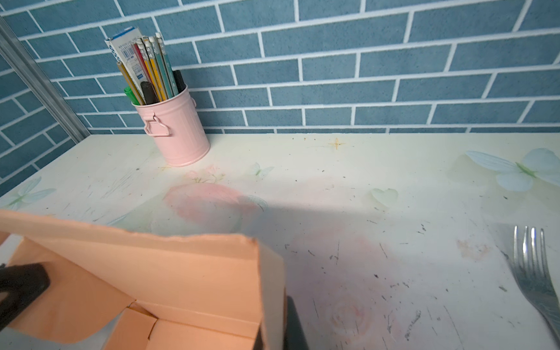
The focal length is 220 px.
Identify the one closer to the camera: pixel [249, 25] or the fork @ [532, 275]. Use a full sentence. Of pixel [249, 25] and the fork @ [532, 275], the one in front from the camera's view is the fork @ [532, 275].
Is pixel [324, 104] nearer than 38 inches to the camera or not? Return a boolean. true
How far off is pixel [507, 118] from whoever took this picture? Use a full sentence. The camera's distance to pixel [507, 118] comes out to 14.3 inches.
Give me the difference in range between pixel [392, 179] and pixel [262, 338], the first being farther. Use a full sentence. Behind pixel [262, 338], at a greater camera distance, sits pixel [392, 179], by 10.1 inches.
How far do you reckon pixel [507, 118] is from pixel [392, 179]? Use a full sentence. The straight-line distance between pixel [507, 118] and pixel [392, 179] is 8.9 inches.
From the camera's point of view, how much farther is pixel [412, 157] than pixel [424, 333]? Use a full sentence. With pixel [424, 333] set to zero depth, pixel [412, 157] sits at 6.6 inches.
